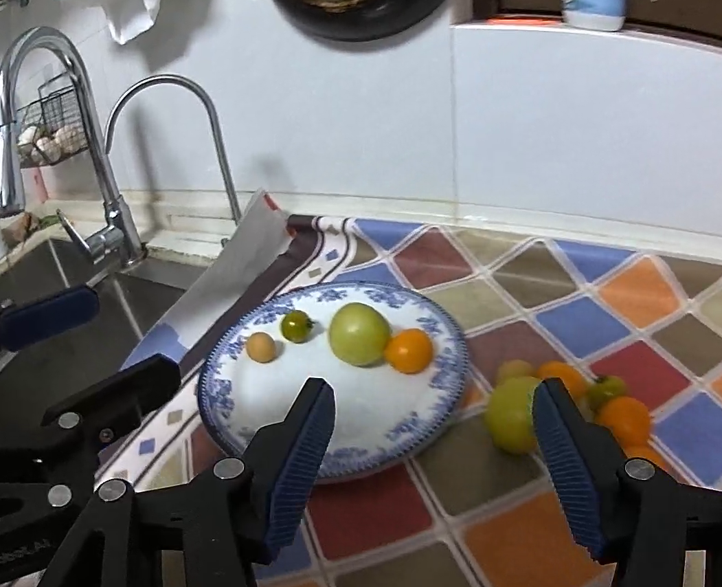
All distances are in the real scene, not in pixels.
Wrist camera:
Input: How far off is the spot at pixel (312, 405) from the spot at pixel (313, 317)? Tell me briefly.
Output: 29.3 cm
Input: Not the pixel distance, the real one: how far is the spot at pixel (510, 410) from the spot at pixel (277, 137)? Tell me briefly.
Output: About 41.0 cm, straight-line.
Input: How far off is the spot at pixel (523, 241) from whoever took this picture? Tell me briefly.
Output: Estimated at 39.6 cm.
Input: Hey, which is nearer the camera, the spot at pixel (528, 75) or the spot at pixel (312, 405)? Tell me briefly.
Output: The spot at pixel (312, 405), it seems.
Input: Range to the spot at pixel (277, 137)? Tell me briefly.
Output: The depth is 48.9 cm.
